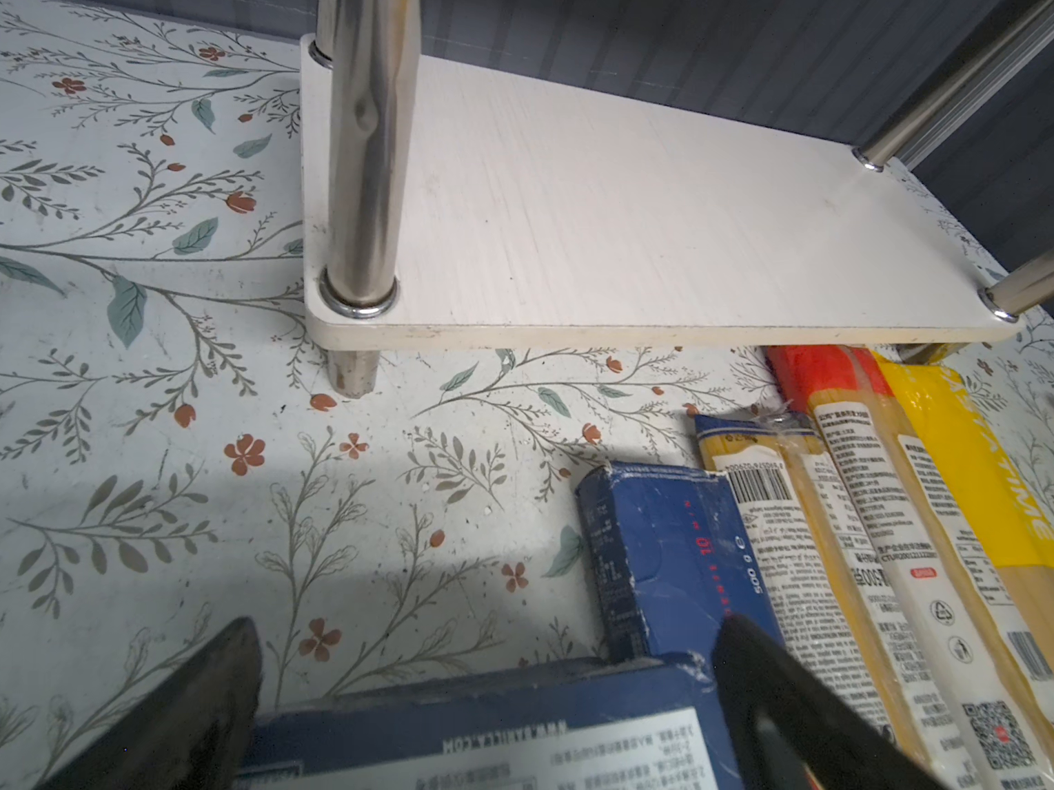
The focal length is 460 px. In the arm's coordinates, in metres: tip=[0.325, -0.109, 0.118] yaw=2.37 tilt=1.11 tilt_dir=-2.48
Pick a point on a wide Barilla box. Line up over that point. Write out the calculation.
Wide Barilla box: pixel (677, 576)
Going straight down, the gripper lands at: (410, 687)
Error right in the picture ≈ 0.102 m
Error up in the picture ≈ 0.035 m
Picture right, in the arm's axes = (cos(yaw), sin(yaw)) = (cos(2.37), sin(2.37)) = (-0.717, 0.697)
Picture up, in the arm's axes = (-sin(yaw), cos(yaw)) = (-0.697, -0.717)
Move = error right · picture right + error up · picture up = 0.102 · (-0.717, 0.697) + 0.035 · (-0.697, -0.717) = (-0.098, 0.046) m
Target = tip + move = (0.325, -0.109) + (-0.098, 0.046) = (0.227, -0.063) m
Length of the move = √((-0.098)² + 0.046²) = 0.108 m
Lined up already (within 0.02 m)? 0.108 ≥ 0.02, so no
